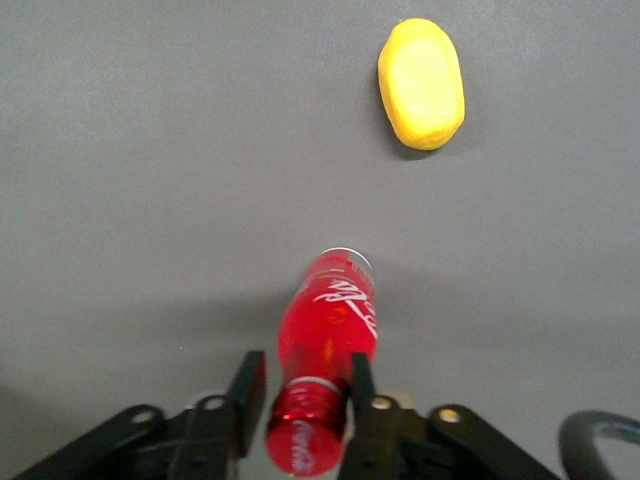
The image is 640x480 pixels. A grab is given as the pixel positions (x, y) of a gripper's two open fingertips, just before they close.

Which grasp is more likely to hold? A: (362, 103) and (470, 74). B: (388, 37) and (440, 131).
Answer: A

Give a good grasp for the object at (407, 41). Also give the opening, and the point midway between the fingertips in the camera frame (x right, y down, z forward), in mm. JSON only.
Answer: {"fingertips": [[366, 102], [466, 79]], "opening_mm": 71, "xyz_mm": [64, -104, 269]}

